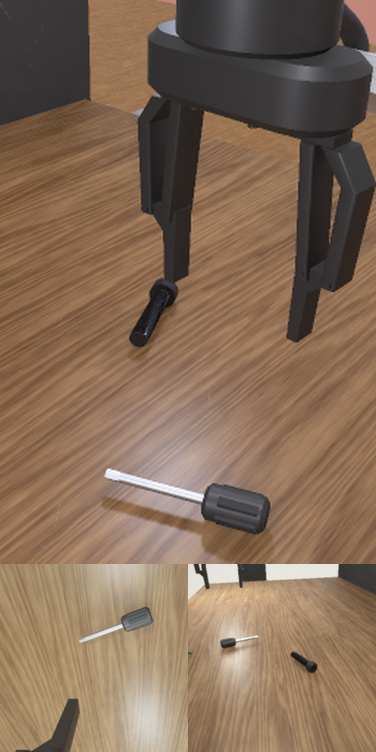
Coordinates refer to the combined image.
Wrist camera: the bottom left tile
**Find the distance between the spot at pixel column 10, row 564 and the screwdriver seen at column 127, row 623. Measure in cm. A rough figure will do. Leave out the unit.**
16

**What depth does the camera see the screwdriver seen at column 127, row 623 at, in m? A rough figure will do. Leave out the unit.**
0.24

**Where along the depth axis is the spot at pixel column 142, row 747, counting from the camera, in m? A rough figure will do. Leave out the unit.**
0.44

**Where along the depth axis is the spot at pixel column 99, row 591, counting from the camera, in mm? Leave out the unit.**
247

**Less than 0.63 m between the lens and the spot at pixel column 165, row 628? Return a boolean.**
true

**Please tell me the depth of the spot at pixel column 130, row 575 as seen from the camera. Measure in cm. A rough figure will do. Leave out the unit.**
23

